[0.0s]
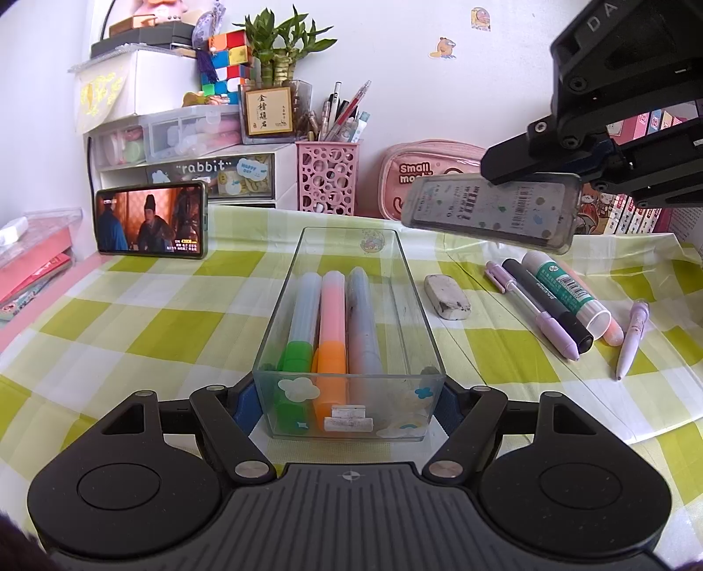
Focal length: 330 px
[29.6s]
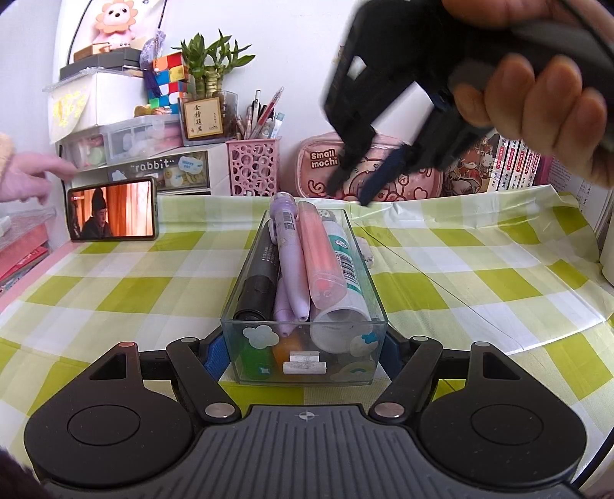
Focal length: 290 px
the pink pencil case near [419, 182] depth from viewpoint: 38.5 cm
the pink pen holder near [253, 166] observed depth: 39.2 cm
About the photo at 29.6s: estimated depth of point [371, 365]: 12.1 cm
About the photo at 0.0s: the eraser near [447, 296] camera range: 22.9 cm
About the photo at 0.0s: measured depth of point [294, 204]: 37.2 cm
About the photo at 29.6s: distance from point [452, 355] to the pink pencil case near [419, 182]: 35.2 cm
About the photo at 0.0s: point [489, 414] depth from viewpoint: 7.9 cm
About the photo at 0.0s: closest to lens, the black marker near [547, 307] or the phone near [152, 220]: The black marker
